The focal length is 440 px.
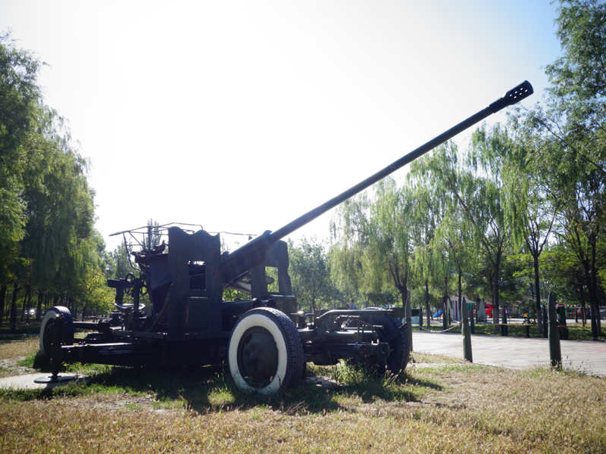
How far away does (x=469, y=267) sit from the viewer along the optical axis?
27.6m

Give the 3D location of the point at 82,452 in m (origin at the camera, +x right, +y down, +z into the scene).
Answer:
(-1.49, 1.53, 3.02)

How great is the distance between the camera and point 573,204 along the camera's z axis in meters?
16.7

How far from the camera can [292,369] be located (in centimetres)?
496

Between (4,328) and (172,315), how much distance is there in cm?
2557

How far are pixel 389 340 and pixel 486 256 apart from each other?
864 inches

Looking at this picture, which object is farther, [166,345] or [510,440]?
[166,345]

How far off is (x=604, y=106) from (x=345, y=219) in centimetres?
1652

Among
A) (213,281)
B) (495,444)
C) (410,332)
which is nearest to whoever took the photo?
(495,444)

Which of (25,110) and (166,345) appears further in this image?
(25,110)

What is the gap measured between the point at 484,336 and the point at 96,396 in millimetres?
18390

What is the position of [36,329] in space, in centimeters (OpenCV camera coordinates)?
(-1365, 527, 2300)

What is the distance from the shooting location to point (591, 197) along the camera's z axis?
56.0ft

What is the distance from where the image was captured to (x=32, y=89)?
1474 cm

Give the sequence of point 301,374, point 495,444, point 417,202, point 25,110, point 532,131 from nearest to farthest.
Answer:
point 495,444, point 301,374, point 25,110, point 532,131, point 417,202

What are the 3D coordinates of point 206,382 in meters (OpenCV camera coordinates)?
(-1.38, 2.23, 6.37)

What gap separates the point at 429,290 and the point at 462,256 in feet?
50.9

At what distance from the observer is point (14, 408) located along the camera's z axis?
4.46 m

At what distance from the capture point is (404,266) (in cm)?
2715

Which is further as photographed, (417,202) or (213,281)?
(417,202)

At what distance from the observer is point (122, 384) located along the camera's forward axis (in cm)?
634

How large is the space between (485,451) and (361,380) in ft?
10.1

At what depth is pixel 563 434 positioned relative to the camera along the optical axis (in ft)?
11.1
